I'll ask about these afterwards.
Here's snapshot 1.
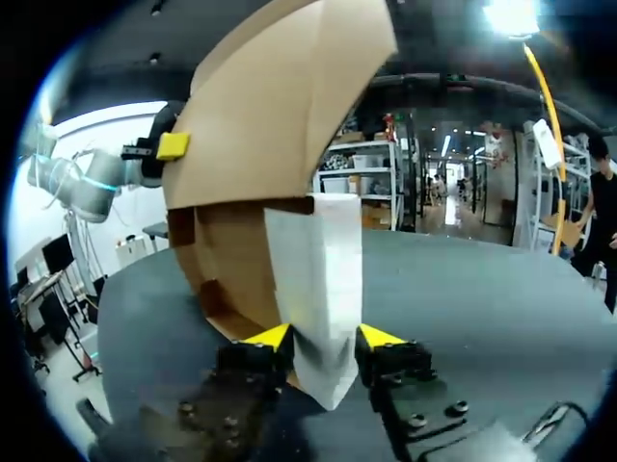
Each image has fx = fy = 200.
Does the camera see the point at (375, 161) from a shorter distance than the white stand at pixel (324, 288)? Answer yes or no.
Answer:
no
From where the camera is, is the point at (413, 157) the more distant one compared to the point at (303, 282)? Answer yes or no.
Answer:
yes
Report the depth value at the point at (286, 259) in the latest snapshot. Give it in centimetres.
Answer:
10.4 cm
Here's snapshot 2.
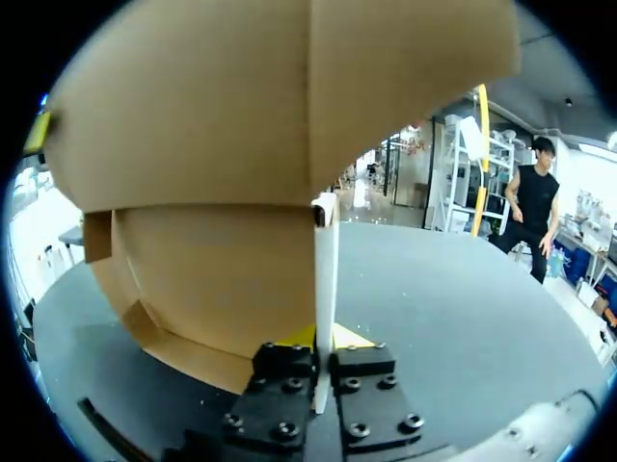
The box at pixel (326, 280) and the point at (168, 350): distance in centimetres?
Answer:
18.8 cm
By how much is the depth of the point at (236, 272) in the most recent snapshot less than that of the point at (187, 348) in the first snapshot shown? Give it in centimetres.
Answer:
6.0 cm
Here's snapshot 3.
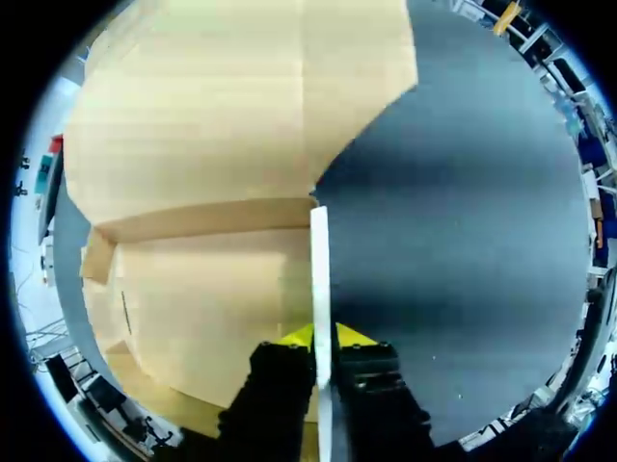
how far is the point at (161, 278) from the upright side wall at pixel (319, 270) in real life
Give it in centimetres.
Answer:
12.2 cm
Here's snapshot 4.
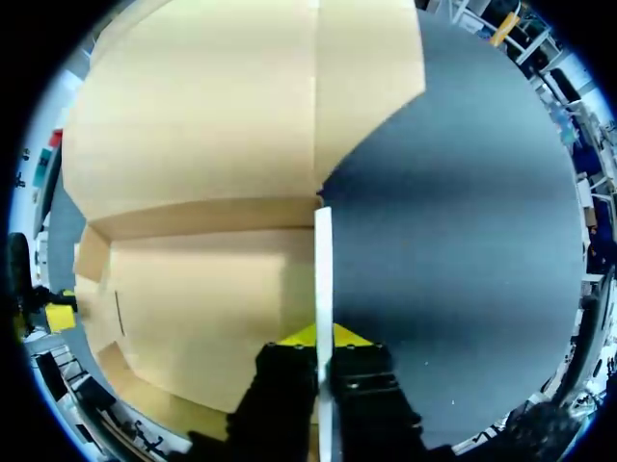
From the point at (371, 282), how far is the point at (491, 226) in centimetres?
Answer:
10.7 cm
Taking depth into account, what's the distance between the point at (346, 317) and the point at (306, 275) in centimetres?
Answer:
3.4 cm
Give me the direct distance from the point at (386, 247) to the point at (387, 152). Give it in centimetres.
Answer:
6.1 cm
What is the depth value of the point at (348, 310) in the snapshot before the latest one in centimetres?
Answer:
11.1 cm
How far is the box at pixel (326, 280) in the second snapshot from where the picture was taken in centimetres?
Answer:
7.2 cm
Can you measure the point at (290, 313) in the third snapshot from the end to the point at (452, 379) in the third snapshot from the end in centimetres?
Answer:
16.3 cm
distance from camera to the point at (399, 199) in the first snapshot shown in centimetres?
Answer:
263.4 cm
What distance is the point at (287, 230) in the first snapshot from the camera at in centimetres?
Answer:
9.7 cm
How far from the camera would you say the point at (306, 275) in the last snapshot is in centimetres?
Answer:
11.1 cm
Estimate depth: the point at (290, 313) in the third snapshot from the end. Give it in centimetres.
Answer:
11.6 cm
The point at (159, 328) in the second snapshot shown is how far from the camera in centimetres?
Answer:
15.4 cm
